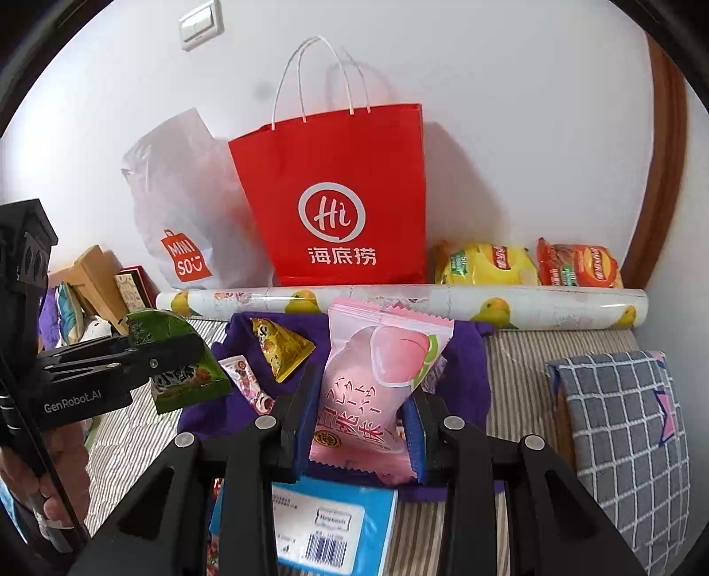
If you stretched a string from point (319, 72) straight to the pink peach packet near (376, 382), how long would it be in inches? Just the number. 16.0
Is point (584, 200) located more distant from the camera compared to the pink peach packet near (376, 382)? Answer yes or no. yes
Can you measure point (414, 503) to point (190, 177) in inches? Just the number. 18.3
